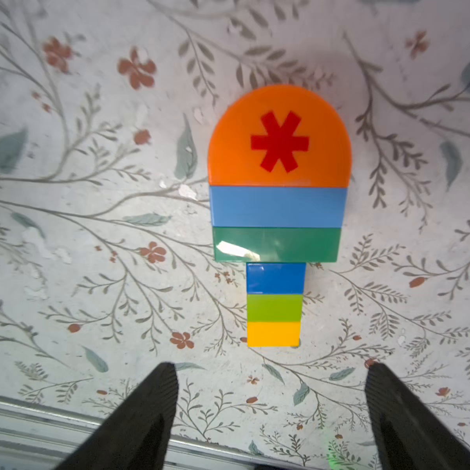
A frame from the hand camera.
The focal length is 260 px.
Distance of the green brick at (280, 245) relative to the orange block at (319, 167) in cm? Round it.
4
